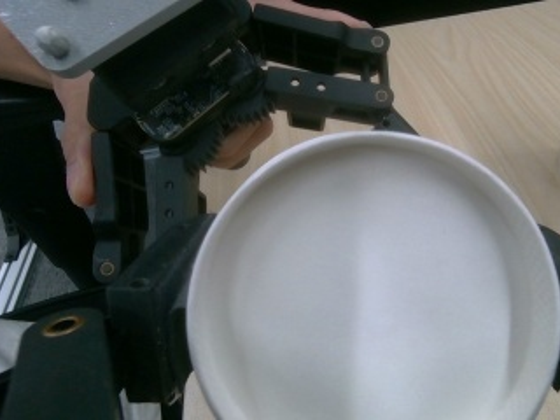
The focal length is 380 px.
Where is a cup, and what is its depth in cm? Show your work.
Pixel: (371, 282)
Opposite edges: (191, 275), (555, 275)
Size in pixels = 555 - 191 = 364 px
True size ~ 6.3 cm
Depth = focal length * true size / size in pixels = 380 * 6.3 / 364 = 6.6 cm
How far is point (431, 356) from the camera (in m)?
0.070
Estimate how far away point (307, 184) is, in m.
0.070
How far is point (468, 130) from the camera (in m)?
0.296
